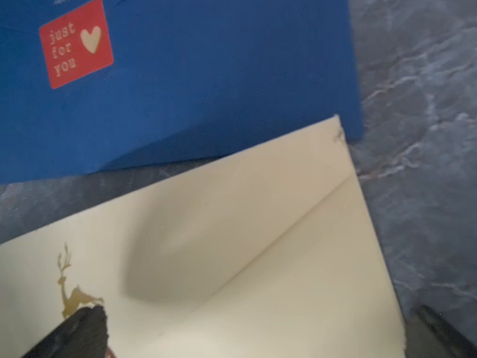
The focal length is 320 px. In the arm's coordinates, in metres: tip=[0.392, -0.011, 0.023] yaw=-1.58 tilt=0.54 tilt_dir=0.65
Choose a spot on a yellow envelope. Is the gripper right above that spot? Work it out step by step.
Yellow envelope: at (230, 264)
Spot straight below the gripper: (274, 293)
Error right in the picture ≈ -0.017 m
Error up in the picture ≈ 0.007 m
Picture right, in the arm's axes = (cos(yaw), sin(yaw)) = (cos(-1.58), sin(-1.58)) = (-0.009, -1.000)
Picture up, in the arm's axes = (-sin(yaw), cos(yaw)) = (1.000, -0.009)
Move = error right * picture right + error up * picture up = -0.017 * (-0.009, -1.000) + 0.007 * (1.000, -0.009) = (0.007, 0.017) m
Target = tip + move = (0.392, -0.011) + (0.007, 0.017) = (0.399, 0.006) m
Distance to move = sqrt(0.007^2 + 0.017^2) = 0.018 m
Lined up (within 0.02 m)? 0.018 < 0.02, so yes
